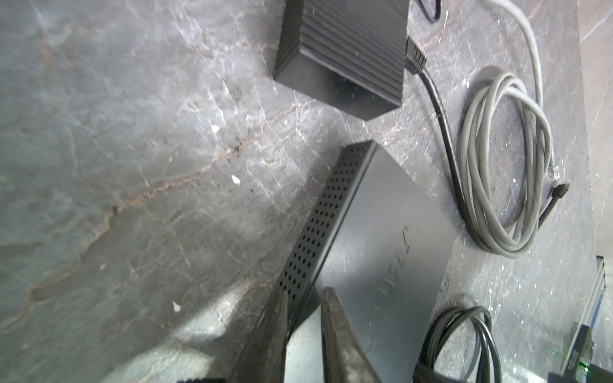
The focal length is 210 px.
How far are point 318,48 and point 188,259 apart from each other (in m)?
0.103

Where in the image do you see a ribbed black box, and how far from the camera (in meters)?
(344,56), 0.098 meters

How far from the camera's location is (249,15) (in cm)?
10.8

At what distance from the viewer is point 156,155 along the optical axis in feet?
0.296

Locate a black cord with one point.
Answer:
(437, 109)

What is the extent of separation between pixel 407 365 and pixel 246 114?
0.164m

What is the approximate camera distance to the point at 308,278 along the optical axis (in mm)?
97

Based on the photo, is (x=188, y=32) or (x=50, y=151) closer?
(x=50, y=151)

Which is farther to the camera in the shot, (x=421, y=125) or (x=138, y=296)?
(x=421, y=125)

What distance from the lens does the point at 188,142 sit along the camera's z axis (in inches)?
3.78

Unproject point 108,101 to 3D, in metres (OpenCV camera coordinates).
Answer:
(-0.076, -0.029, 0.083)

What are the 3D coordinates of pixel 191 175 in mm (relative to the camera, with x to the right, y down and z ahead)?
(-51, -2, 96)

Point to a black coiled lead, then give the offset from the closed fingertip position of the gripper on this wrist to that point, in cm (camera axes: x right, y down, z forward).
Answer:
(464, 341), offset (15.9, 9.9, 12.0)

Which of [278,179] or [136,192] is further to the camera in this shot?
[278,179]

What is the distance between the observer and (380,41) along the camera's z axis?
11.1cm

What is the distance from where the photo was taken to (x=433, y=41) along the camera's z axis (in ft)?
0.607

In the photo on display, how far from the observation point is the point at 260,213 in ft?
0.367

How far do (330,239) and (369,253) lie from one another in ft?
0.084

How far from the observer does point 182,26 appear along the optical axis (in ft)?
0.309

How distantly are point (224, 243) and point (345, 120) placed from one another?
0.098m
